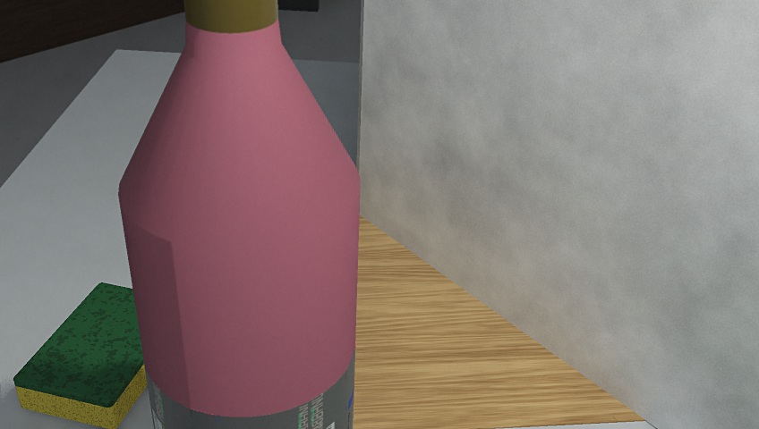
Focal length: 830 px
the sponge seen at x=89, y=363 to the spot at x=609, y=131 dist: 0.343 m.
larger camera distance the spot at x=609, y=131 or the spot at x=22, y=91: The spot at x=22, y=91.
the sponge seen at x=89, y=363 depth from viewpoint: 0.515 m.
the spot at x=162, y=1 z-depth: 3.341 m.
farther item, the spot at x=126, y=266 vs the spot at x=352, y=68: The spot at x=352, y=68.
